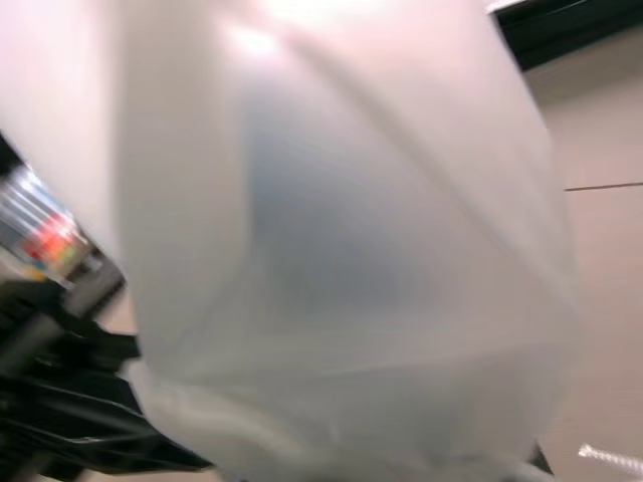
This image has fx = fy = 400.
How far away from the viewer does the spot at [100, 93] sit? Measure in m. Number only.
0.060
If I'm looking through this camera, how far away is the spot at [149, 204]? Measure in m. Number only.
0.060
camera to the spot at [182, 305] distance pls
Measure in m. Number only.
0.062
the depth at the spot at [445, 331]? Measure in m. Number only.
0.060
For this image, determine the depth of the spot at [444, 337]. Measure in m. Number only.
0.060
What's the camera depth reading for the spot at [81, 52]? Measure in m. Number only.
0.061
